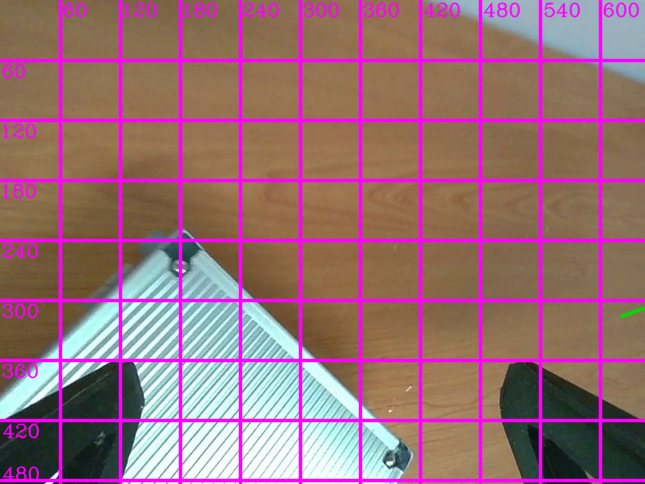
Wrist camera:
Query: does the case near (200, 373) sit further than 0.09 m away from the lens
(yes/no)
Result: Yes
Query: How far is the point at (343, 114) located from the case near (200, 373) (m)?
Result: 0.225
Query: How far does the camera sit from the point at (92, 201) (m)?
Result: 0.237
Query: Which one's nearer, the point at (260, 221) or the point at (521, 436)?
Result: point at (521, 436)
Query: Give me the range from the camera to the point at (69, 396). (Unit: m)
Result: 0.071
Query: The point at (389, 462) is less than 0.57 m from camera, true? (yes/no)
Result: Yes
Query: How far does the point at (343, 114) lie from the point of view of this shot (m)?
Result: 0.323
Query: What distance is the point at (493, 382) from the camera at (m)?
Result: 0.381
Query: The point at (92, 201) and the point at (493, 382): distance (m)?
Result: 0.374
